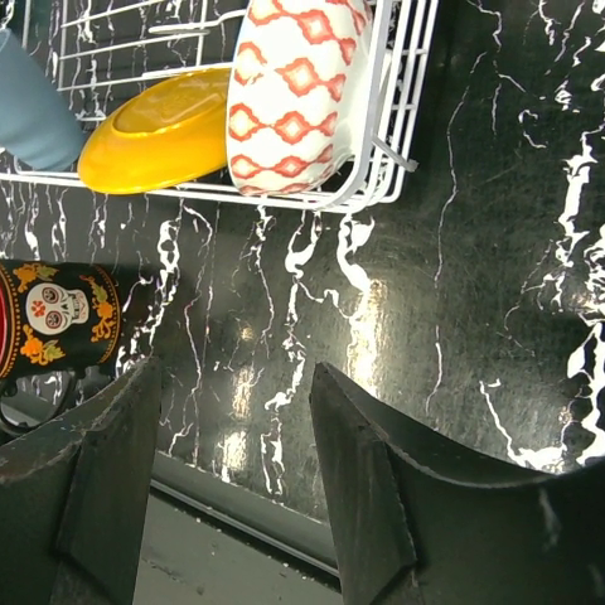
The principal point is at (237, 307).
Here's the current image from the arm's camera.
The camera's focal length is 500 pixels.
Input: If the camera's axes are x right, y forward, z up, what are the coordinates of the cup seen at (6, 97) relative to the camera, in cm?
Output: (-18.3, 38.9, 16.7)
